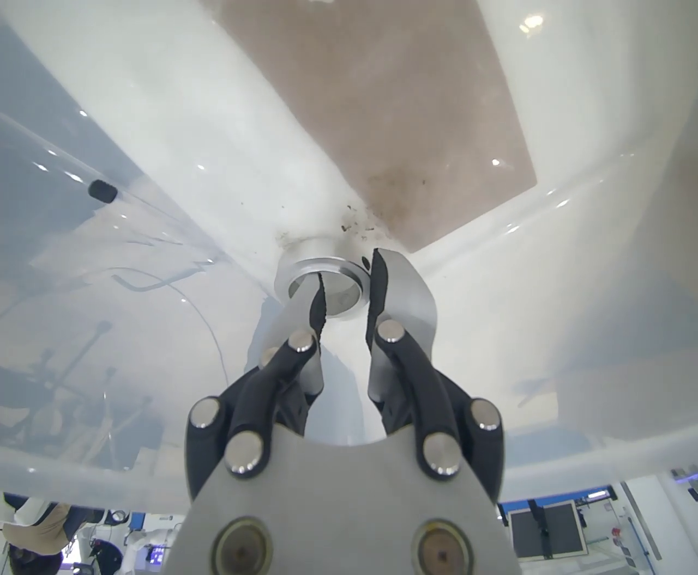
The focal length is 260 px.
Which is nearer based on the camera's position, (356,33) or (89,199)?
(356,33)

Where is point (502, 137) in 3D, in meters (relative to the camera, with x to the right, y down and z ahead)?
(0.057, -0.052, 0.094)

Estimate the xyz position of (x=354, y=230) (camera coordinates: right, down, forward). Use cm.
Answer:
(0.3, -2.2, 12.1)

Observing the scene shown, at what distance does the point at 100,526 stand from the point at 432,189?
414.0 cm

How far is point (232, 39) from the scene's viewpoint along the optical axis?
0.07 m

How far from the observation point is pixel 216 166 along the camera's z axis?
97 mm

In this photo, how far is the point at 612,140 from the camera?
95 millimetres

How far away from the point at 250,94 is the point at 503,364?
282 mm

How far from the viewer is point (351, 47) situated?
2.89 inches

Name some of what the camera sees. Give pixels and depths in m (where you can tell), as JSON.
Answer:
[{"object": "small black screw", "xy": [102, 191], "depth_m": 0.099}, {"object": "brown sheet", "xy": [414, 108], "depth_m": 0.086}, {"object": "silver metal ring", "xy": [304, 263]}]

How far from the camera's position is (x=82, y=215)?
0.11 m

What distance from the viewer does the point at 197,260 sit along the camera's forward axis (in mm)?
131

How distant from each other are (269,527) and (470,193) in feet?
0.41

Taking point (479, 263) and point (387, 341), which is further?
point (479, 263)

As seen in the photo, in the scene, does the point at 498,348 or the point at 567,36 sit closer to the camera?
the point at 567,36

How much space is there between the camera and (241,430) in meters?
0.06

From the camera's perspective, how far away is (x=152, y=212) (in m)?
0.11

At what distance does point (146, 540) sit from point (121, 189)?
3750 millimetres
